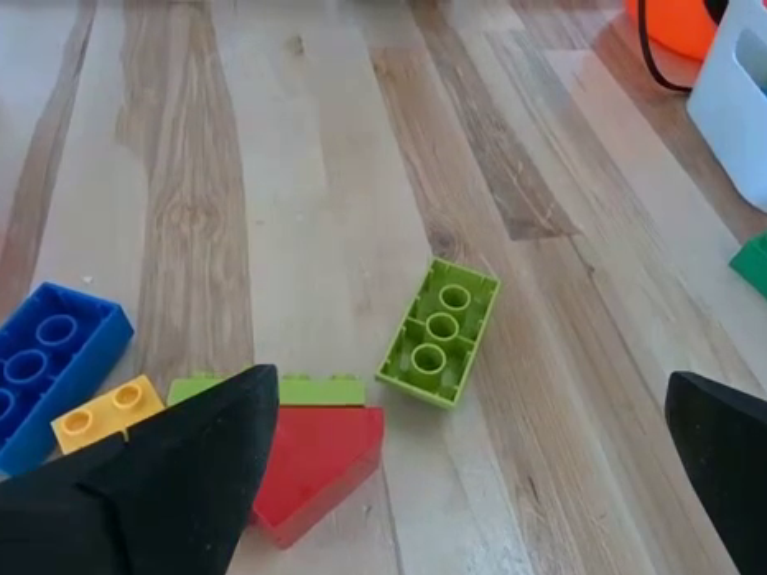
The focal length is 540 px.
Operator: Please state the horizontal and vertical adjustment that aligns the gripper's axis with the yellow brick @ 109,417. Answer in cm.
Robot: Left 11.5 centimeters, down 4.3 centimeters
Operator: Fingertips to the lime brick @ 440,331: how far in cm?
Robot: 11.0 centimeters
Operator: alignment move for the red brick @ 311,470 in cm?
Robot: Left 4.6 centimeters, down 5.2 centimeters
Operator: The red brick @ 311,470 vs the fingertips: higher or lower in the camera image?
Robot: Lower
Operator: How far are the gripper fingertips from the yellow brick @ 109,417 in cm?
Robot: 13.5 centimeters
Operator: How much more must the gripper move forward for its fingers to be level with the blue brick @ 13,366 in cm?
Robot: 6.8 centimeters
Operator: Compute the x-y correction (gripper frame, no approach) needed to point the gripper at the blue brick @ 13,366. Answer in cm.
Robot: Left 15.4 centimeters, down 3.1 centimeters
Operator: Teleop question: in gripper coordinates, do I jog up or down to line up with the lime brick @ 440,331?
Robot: Down
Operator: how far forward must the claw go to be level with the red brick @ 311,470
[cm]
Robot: 4.0 centimeters
